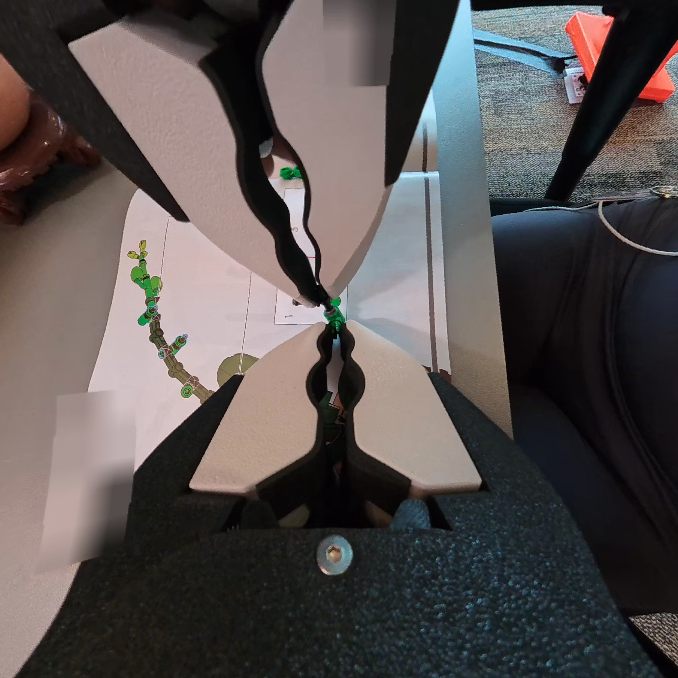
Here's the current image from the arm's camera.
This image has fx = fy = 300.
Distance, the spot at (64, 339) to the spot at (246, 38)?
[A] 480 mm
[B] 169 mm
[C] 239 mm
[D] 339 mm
B
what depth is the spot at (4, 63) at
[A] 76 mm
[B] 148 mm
B
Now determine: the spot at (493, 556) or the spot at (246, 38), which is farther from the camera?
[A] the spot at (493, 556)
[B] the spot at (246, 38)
B
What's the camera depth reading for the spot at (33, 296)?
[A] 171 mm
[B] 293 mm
A
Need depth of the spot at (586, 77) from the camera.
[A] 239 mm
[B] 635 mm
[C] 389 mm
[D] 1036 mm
D
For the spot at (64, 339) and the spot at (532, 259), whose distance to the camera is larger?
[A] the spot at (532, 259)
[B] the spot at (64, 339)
A
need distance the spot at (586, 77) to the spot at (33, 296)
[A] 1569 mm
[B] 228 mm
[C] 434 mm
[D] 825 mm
A
